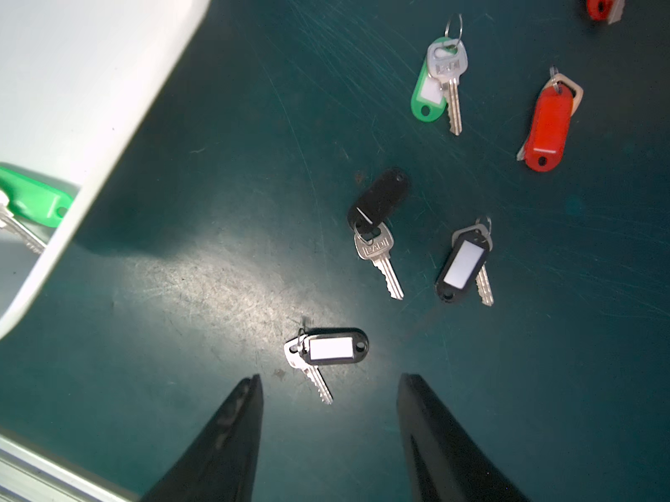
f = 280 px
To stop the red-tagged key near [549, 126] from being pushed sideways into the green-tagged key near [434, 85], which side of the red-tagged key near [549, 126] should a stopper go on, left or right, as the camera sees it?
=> left
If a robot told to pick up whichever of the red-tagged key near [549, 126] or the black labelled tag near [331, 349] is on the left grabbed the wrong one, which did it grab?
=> the red-tagged key
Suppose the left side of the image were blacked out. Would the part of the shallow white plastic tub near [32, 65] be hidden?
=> yes
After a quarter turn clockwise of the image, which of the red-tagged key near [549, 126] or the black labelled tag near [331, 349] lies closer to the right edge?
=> the red-tagged key
